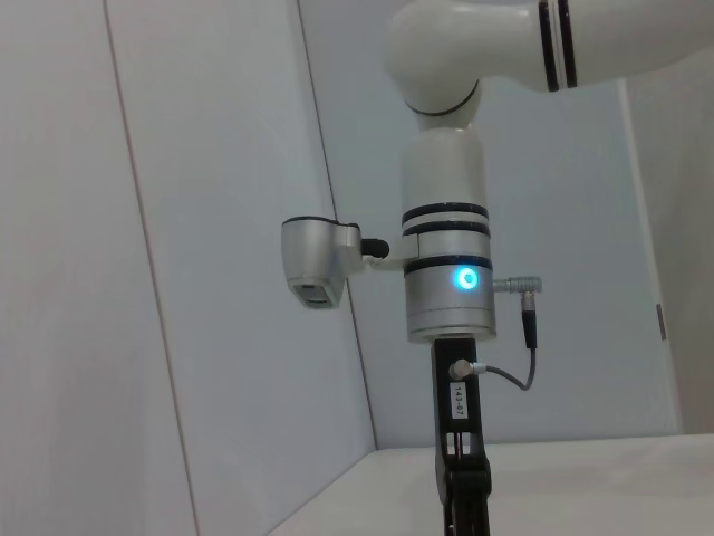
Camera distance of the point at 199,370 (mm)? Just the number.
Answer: 639
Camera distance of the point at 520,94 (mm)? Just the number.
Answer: 818
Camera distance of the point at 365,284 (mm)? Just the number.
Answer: 930
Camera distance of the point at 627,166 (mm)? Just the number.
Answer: 773
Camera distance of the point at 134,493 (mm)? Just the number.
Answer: 545
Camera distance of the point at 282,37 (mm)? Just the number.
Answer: 897
